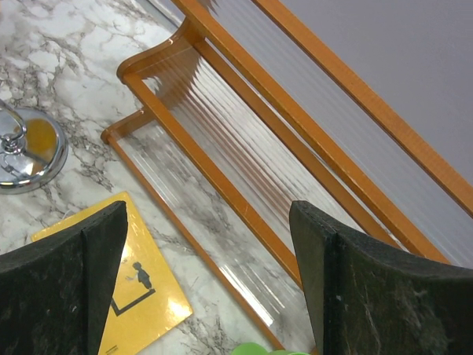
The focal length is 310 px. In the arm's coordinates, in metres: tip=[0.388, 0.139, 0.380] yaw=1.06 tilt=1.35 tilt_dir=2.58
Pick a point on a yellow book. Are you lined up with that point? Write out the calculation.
Yellow book: at (151, 304)
Where the gripper would land if it went straight down: (158, 283)
Gap right in the picture: about -0.008 m
Gap up in the picture: about -0.029 m
Picture right, in the arm's axes = (cos(yaw), sin(yaw)) = (cos(1.06), sin(1.06)) = (0.489, 0.872)
Picture up, in the arm's axes = (-sin(yaw), cos(yaw)) = (-0.872, 0.489)
Move = gap right * picture right + gap up * picture up = -0.008 * (0.489, 0.872) + (-0.029) * (-0.872, 0.489) = (0.021, -0.021) m
Target = tip + move = (0.388, 0.139) + (0.021, -0.021) = (0.409, 0.118) m
Length of the move = sqrt(0.021^2 + (-0.021)^2) = 0.030 m
Lined up (within 0.02 m)? 0.030 >= 0.02, so no
